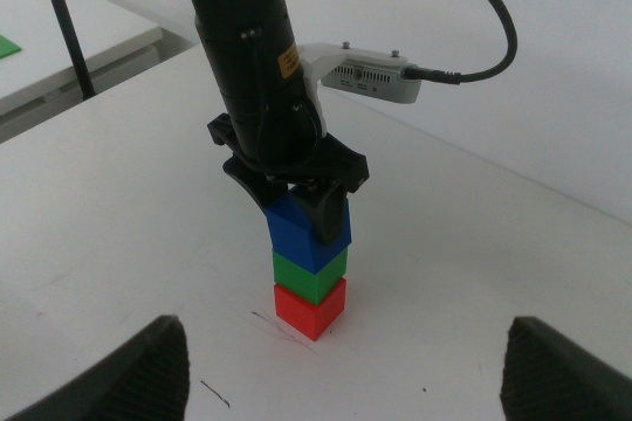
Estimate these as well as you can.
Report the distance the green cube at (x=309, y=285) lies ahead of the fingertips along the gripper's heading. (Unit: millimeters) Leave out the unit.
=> 308
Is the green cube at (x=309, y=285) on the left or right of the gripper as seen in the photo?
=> left
